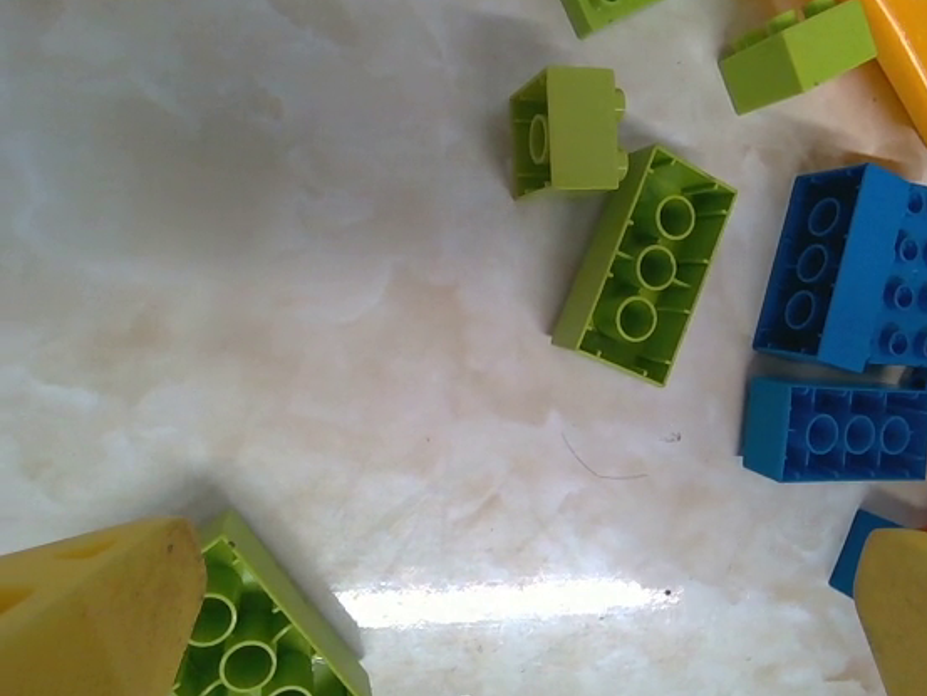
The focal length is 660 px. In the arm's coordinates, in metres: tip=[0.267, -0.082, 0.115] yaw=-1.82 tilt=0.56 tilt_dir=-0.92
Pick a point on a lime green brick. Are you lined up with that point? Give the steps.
Lime green brick: at (269, 646)
Where the gripper would land: (399, 424)
Error right in the picture ≈ -0.036 m
Error up in the picture ≈ -0.050 m
Picture right, in the arm's axes = (cos(yaw), sin(yaw)) = (cos(-1.82), sin(-1.82)) = (-0.247, -0.969)
Picture up, in the arm's axes = (-sin(yaw), cos(yaw)) = (0.969, -0.247)
Move = error right × picture right + error up × picture up = -0.036 × (-0.247, -0.969) + (-0.050) × (0.969, -0.247) = (-0.040, 0.047) m
Goal = tip + move = (0.267, -0.082) + (-0.040, 0.047) = (0.227, -0.035) m
Length of the move = √((-0.040)² + 0.047²) = 0.062 m
Lined up (within 0.02 m)? 0.062 ≥ 0.02, so no
